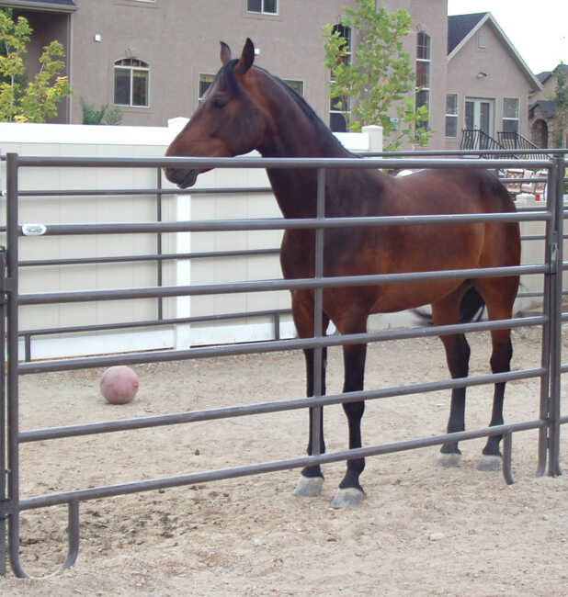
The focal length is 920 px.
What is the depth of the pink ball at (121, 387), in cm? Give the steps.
Edge pixels: (99, 385), (139, 385)
Physical size ~ 26.9 cm
Size in pixels = 139 - 99 = 40 px
Distance from the camera = focal length * physical size / size in pixels = 920 * 26.9 / 40 = 618.7 cm
